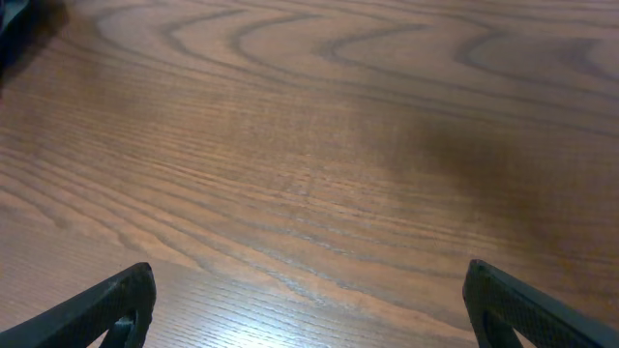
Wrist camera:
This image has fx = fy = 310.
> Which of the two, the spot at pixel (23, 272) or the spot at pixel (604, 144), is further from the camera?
the spot at pixel (23, 272)
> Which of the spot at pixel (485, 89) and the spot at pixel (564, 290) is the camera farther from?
the spot at pixel (485, 89)
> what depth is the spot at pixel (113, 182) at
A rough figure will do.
about 33 cm
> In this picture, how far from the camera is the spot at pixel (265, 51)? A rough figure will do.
about 34 cm
